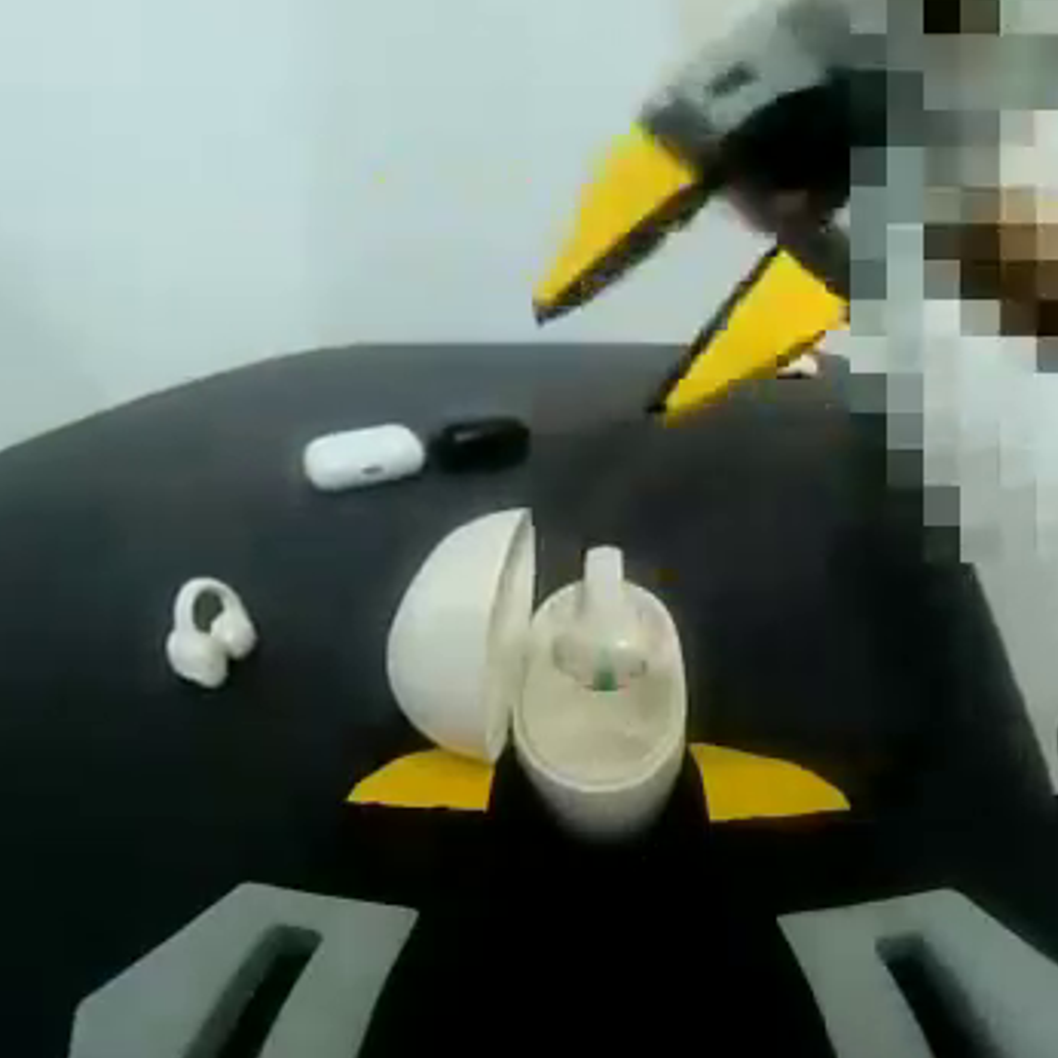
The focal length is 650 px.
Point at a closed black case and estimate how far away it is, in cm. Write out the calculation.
Location: (478, 438)
Opposite edges: (429, 444), (530, 444)
Span in pixels = 530 - 429 = 101 px
Actual span: about 5.1 cm
Distance = focal length * actual span / span in pixels = 650 * 5.1 / 101 = 32.8 cm
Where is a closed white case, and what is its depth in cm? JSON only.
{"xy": [365, 457], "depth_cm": 28.6}
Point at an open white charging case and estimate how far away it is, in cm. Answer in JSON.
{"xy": [603, 729], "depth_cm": 9.4}
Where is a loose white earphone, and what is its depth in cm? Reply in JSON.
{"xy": [212, 631], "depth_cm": 14.9}
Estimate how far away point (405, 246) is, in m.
0.725
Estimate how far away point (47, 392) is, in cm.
43.0
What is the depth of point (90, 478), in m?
0.303
